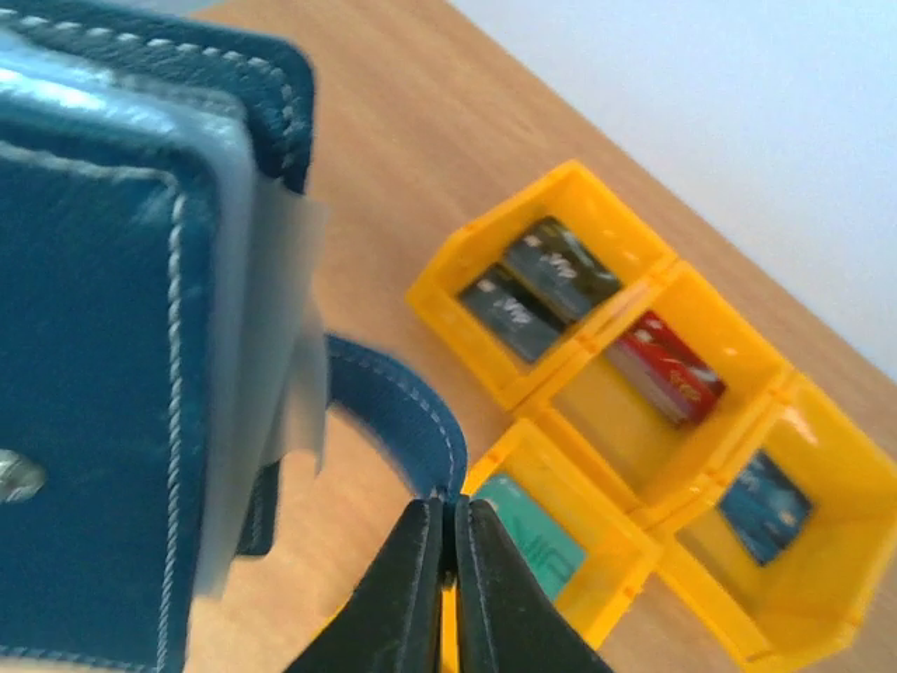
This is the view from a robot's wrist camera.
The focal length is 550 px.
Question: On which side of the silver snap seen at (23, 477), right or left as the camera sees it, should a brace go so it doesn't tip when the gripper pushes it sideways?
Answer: left

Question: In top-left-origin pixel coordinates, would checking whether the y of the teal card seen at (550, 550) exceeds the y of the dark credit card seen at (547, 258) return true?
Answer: yes

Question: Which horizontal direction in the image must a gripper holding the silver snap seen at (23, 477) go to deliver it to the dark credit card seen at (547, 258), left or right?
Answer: right

